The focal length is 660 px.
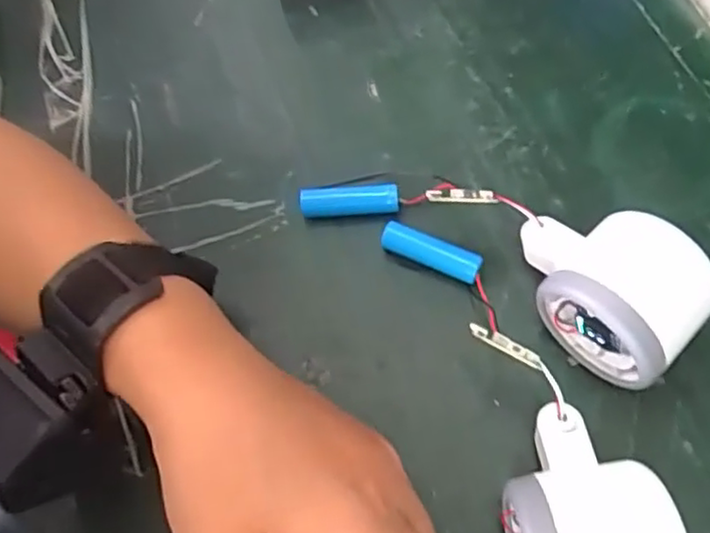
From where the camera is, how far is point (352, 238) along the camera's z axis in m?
0.332

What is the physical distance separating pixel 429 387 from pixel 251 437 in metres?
0.104

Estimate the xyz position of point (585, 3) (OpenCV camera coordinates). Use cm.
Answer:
(14.0, -16.0, 37.6)

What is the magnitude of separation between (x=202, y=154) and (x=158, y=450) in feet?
0.617

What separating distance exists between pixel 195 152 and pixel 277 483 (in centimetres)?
20.9

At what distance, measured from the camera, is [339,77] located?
0.378m

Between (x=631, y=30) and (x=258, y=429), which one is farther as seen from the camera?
(x=631, y=30)

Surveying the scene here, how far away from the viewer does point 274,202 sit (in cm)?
34.6

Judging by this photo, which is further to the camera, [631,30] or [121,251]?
[631,30]

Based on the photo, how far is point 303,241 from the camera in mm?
337

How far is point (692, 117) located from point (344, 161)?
0.633ft

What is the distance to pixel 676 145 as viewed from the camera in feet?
1.094

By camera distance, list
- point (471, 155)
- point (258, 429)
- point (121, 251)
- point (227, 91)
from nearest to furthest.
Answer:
point (258, 429), point (121, 251), point (471, 155), point (227, 91)

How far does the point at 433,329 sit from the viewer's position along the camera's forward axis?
310 mm

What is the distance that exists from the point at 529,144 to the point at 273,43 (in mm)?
167

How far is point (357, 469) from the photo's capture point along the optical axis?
0.223 m

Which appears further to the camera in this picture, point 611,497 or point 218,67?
point 218,67

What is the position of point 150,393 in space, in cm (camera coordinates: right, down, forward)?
(-6.6, 4.1, 22.7)

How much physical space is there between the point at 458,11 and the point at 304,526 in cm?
30.7

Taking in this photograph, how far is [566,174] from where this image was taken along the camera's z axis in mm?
334

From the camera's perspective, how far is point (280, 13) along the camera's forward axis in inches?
15.71

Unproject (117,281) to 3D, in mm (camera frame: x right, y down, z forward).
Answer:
(-85, 5, 248)

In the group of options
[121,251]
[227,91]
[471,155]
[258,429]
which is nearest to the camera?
[258,429]
